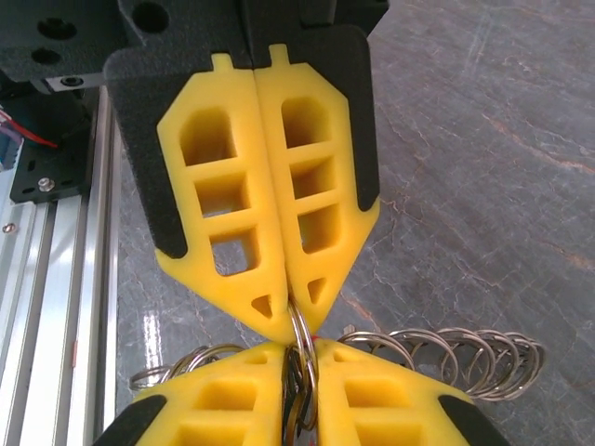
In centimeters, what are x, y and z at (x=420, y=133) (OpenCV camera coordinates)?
(12.5, -9.1, 38.0)

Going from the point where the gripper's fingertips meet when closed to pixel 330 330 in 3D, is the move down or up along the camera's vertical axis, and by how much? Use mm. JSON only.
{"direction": "down", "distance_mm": 44}

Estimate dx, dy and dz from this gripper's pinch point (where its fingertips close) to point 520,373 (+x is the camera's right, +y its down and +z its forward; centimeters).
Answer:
(13.8, 6.2, 13.5)

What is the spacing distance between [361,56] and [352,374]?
0.221 ft

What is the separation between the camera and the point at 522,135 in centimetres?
37.2

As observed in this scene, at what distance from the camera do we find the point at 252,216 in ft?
0.253

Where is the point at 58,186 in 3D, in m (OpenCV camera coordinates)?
(-0.232, -0.032, 0.343)

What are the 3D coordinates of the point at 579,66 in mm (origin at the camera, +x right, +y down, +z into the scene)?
(340, -188, 440)

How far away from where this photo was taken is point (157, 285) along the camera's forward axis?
287mm

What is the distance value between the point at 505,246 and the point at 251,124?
0.287 metres

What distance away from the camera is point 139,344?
0.259 metres

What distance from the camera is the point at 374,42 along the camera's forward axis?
1.609ft

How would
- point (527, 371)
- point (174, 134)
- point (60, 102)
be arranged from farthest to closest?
point (60, 102) > point (527, 371) > point (174, 134)

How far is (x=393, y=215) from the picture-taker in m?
0.319

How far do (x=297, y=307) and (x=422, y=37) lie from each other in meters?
0.518

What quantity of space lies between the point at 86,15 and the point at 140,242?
26.4 centimetres

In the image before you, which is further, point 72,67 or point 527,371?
point 527,371

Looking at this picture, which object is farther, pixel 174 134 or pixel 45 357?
pixel 45 357

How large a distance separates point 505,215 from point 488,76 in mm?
214

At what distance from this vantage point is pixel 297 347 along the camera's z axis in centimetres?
8.7

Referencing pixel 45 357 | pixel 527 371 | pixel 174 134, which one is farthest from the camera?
pixel 45 357

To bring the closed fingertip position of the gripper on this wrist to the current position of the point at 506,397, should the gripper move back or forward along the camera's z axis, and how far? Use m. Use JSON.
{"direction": "forward", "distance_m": 0.130}

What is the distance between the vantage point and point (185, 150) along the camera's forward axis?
0.246 feet

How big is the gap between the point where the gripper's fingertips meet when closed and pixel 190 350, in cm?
18.9

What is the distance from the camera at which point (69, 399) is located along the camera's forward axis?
0.242m

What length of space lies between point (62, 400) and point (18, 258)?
0.445ft

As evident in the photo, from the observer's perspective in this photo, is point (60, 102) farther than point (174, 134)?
Yes
